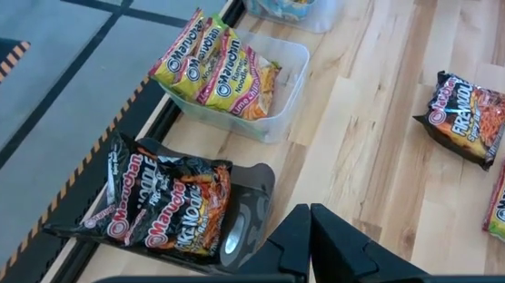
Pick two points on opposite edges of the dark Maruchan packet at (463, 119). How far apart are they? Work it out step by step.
Physical span ≈ 10.6 cm
Opposite edges: (448, 149), (482, 87)
Span in pixels = √((482 - 448)² + (149 - 87)²) = 71 px
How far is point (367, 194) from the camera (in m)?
0.415
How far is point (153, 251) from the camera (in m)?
0.328
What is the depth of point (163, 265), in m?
0.389
